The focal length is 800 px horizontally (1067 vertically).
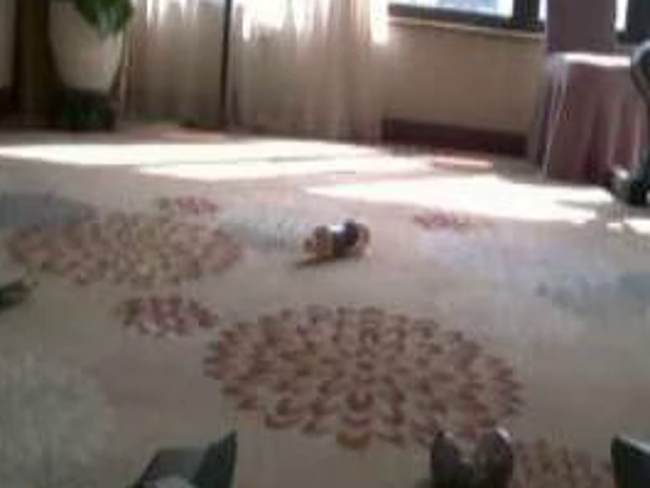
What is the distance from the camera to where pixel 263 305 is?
5.624 ft

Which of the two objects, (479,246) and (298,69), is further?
(298,69)

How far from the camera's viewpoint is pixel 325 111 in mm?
4039

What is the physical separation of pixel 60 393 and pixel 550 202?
2155 millimetres

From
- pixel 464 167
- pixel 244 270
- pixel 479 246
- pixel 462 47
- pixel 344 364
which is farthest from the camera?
pixel 462 47

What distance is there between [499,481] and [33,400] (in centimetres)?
69.9

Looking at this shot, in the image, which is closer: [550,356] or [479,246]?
[550,356]

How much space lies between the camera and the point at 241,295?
1745mm

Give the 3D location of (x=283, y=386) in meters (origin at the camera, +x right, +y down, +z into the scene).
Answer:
(-0.066, 0.176, 1.356)

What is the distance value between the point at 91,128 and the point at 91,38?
30.0 cm

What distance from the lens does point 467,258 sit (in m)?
2.172

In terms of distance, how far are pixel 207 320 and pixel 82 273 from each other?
35.9cm

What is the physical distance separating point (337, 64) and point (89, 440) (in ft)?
9.891

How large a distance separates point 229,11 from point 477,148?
53.24 inches

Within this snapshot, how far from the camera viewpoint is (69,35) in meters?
3.399

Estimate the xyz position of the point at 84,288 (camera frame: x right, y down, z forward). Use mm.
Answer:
(-495, 66, 1712)

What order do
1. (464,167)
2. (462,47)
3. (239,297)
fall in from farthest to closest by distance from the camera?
1. (462,47)
2. (464,167)
3. (239,297)

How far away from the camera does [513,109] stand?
403.7 cm

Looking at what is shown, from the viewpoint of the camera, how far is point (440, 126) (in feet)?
13.381

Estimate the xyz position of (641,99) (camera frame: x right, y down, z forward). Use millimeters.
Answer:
(1362, -467, 3315)

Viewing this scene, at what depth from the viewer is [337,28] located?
13.096 feet

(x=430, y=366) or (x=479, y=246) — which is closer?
(x=430, y=366)

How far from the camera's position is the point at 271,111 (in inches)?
160.99
